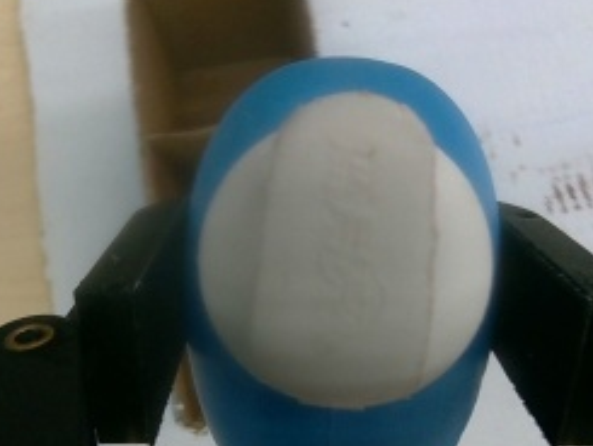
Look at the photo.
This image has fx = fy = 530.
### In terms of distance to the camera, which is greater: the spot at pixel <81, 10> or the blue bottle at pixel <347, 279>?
the spot at pixel <81, 10>

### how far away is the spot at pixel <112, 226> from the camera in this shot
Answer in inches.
16.9 in

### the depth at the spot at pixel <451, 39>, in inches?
17.7 in

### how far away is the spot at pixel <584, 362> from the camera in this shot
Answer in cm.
7.5 cm

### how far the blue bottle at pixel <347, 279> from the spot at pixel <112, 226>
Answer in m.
0.394 m

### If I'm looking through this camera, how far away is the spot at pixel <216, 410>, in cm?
8.8 cm

